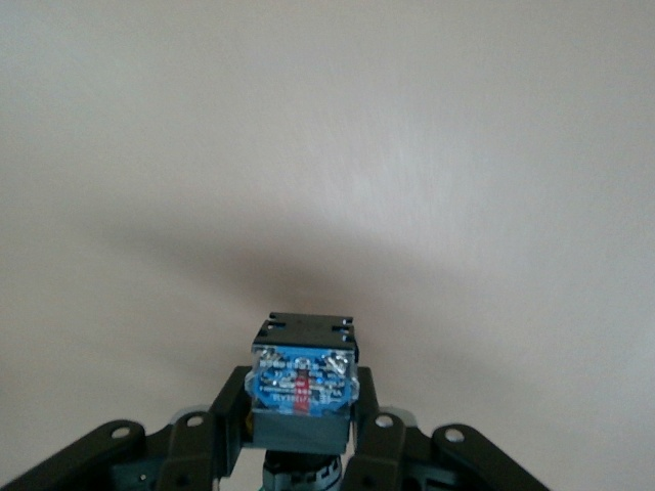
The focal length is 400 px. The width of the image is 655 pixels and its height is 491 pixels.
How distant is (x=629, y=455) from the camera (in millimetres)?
234

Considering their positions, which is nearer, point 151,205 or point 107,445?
point 107,445

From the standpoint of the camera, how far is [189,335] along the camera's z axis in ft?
0.789

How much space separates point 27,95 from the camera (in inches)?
9.27

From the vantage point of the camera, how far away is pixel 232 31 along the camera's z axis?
0.228 metres

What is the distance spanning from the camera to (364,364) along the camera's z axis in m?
0.237

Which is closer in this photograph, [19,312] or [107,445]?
[107,445]

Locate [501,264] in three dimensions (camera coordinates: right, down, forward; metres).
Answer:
(0.100, 0.010, 0.230)

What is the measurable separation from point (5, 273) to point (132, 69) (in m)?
0.148

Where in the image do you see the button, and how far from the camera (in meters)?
(303, 384), 0.128 meters

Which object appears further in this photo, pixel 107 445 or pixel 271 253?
pixel 271 253

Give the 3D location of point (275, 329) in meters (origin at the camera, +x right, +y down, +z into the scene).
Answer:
(-0.020, 0.030, 0.144)

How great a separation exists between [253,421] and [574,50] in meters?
0.251

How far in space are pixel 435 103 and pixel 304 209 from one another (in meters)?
0.096

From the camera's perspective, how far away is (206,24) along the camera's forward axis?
0.748 feet

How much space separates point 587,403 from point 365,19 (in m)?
0.260

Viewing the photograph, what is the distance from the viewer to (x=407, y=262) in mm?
232

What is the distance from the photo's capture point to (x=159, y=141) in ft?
0.767
